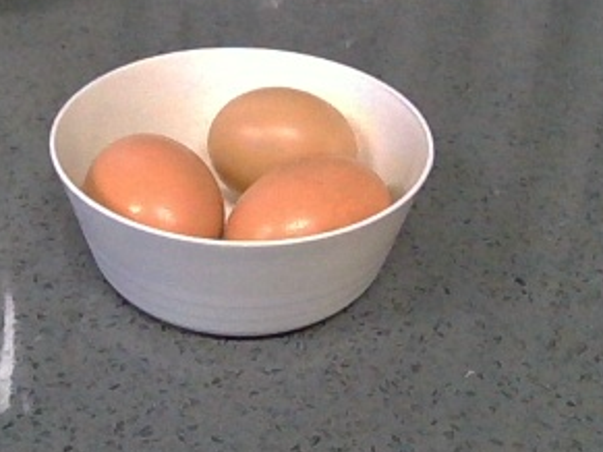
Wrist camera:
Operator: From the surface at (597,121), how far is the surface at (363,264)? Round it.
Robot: 0.19 meters
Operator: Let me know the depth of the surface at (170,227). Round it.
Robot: 0.23 meters
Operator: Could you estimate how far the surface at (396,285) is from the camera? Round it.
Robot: 0.28 meters
